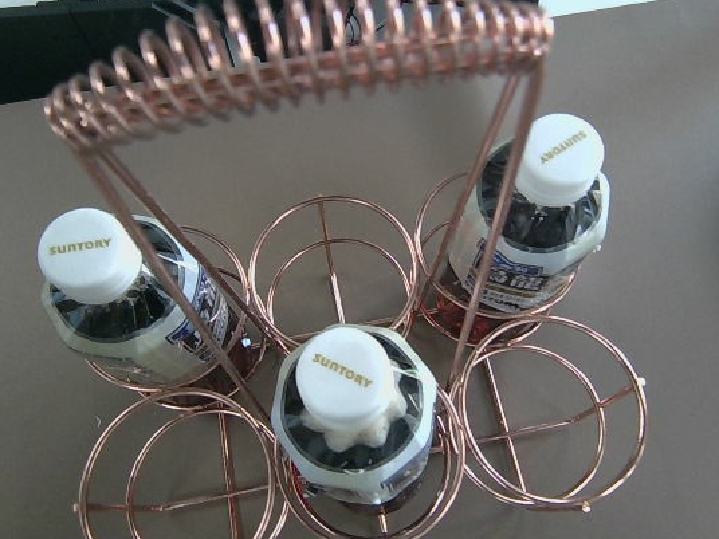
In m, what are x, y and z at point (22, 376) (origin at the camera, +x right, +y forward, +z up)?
(-0.223, 0.415, -0.071)

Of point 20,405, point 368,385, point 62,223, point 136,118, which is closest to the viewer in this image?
point 136,118

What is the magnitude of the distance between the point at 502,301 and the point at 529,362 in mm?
123

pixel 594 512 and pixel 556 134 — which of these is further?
pixel 594 512

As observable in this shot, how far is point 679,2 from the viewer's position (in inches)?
20.55

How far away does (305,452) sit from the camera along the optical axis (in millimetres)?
222

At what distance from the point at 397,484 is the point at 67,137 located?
0.191m

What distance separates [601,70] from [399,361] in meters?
0.377

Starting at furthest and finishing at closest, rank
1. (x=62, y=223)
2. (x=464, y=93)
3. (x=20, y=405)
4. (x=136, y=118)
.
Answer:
1. (x=464, y=93)
2. (x=20, y=405)
3. (x=62, y=223)
4. (x=136, y=118)

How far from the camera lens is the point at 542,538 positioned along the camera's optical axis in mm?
372

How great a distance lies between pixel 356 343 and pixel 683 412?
29.8cm

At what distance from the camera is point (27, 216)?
46.0cm

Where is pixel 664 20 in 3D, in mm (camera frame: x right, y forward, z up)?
(255, 516, 208)

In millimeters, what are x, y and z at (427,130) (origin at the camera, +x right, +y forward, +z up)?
(52, 480, 107)

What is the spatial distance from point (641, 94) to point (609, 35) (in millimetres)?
62

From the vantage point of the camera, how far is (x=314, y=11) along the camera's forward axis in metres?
0.104

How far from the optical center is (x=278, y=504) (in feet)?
1.251

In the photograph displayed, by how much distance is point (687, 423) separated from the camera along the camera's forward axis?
1.298 ft

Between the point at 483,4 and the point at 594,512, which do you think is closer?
the point at 483,4

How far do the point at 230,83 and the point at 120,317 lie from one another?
0.500 ft

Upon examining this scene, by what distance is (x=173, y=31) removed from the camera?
10.4cm

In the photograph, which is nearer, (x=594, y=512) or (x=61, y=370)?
(x=594, y=512)

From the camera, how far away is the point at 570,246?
250 millimetres
